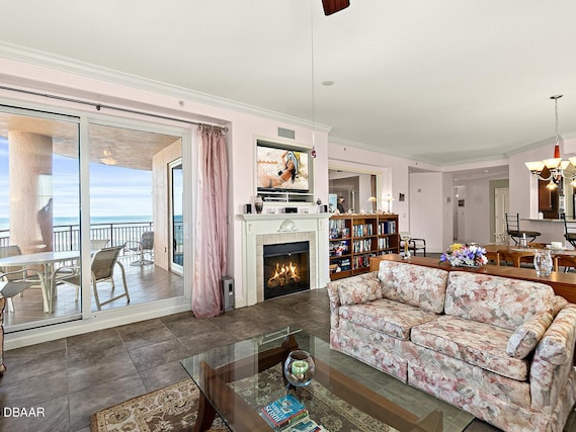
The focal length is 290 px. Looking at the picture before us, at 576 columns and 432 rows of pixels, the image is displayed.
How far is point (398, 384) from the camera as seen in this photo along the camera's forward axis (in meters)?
2.10

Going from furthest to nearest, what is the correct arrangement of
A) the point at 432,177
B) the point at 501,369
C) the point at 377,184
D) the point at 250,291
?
the point at 432,177, the point at 377,184, the point at 250,291, the point at 501,369

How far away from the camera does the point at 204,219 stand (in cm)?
398

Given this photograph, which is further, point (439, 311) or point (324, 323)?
point (324, 323)

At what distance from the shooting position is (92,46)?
274 cm

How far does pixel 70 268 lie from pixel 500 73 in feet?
17.9

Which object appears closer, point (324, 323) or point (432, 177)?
point (324, 323)

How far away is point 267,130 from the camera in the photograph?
463 centimetres

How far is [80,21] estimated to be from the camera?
2.40 meters

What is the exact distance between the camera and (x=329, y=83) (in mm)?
3598

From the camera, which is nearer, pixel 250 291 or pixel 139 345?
pixel 139 345

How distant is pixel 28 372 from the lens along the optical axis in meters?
2.53

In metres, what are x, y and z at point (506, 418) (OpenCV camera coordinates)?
(1.30, 1.20, 1.76)

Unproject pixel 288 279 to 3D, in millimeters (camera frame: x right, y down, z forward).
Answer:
(-2, 1067, 4922)

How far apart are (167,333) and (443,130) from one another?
5.85 m

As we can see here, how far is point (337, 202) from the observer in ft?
23.2

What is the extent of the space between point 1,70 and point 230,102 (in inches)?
92.0

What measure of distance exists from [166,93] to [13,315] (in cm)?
298

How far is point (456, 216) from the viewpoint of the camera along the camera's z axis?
1332cm

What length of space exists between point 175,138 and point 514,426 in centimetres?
445

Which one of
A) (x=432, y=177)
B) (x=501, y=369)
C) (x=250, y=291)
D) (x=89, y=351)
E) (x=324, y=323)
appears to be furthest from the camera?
(x=432, y=177)

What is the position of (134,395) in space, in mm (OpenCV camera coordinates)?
(-1165, 1355, 2218)

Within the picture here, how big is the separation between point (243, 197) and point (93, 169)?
1899mm
